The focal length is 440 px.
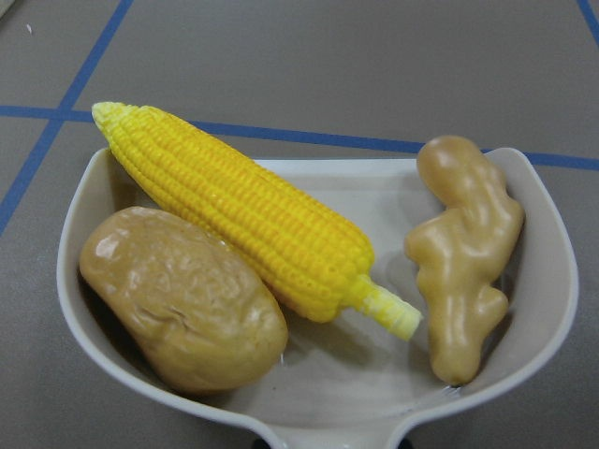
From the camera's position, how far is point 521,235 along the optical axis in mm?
226

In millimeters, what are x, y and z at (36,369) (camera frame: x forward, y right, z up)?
(201, -123, -66)

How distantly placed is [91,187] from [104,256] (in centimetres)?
6.8

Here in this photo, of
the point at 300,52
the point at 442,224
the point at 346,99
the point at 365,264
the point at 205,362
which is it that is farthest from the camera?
the point at 300,52

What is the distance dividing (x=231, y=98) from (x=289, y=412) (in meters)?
0.210

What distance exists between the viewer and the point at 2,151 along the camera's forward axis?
274 millimetres

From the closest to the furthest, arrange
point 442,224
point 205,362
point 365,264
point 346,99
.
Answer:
point 205,362, point 365,264, point 442,224, point 346,99

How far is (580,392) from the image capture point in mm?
201

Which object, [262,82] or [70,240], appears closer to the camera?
[70,240]

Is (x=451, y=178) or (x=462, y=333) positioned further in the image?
(x=451, y=178)

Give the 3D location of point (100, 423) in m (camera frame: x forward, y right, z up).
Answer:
(0.189, -0.087, -0.086)

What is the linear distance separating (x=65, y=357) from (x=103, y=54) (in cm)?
23.3

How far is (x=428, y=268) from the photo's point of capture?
207 millimetres

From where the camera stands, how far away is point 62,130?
0.936ft

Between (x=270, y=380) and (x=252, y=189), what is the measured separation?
88 mm

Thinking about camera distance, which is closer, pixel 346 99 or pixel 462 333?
pixel 462 333

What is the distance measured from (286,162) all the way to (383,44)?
0.147 metres

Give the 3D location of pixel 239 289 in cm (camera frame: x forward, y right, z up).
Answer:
(16.3, -2.3, -2.3)

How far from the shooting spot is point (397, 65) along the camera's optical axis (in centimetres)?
33.0

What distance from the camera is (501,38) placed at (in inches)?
13.81

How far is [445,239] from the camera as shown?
0.697ft

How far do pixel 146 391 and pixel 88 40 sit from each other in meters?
0.301

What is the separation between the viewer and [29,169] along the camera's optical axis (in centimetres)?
26.6
